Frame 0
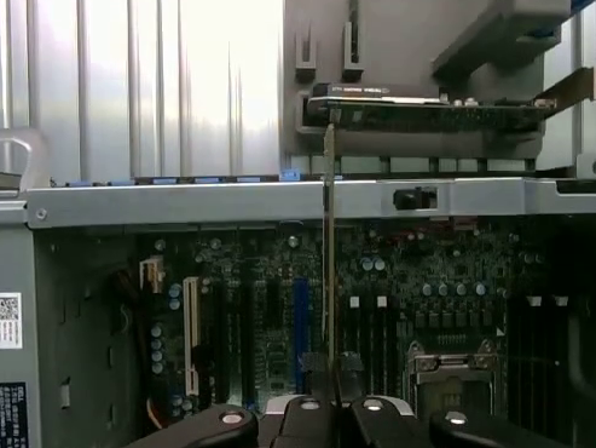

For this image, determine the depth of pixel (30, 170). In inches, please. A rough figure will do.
Close to 9 inches.
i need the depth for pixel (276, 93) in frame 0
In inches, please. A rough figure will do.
15 inches, roughly.
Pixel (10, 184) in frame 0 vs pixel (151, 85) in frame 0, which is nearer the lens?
Pixel (10, 184) in frame 0 is closest.
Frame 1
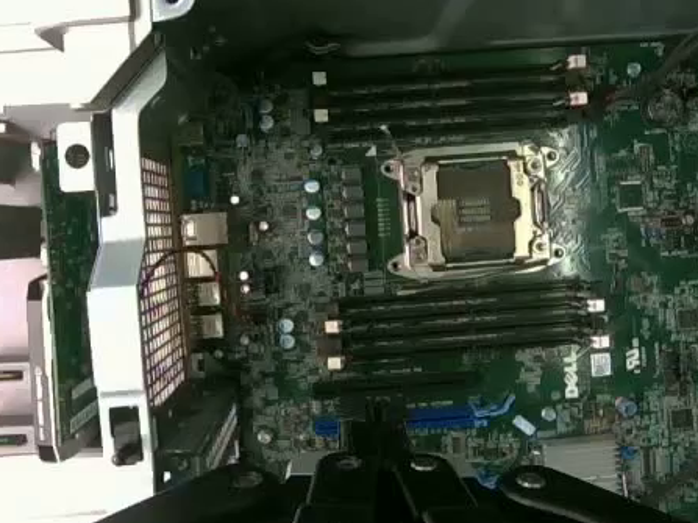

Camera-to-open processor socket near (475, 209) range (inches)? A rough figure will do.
Roughly 14 inches from the viewpoint.
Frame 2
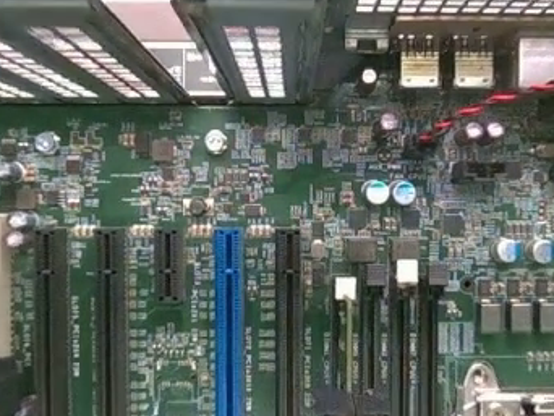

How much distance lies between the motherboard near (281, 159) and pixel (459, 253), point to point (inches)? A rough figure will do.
I'd say 3 inches.
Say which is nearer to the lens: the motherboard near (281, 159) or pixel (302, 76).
Pixel (302, 76) is nearer the lens.
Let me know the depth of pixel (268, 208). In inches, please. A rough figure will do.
Approximately 9 inches.
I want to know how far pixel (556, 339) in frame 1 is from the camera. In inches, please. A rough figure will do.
14 inches from the camera.
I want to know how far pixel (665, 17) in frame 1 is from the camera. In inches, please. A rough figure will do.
Looks like 12 inches.
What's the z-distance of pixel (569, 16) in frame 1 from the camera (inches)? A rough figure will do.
12 inches.
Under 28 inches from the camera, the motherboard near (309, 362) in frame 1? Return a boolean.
true
